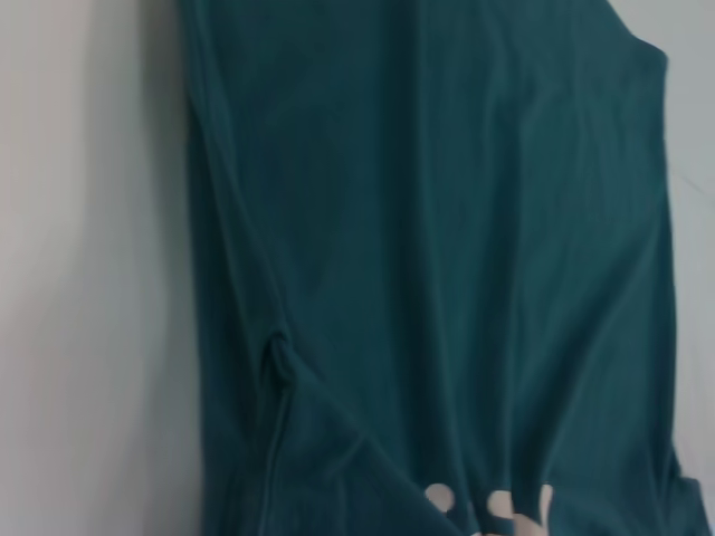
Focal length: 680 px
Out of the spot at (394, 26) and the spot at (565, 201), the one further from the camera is the spot at (565, 201).
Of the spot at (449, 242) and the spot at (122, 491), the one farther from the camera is the spot at (449, 242).
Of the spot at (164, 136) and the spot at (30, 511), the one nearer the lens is the spot at (30, 511).
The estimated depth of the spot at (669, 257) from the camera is 56 cm.
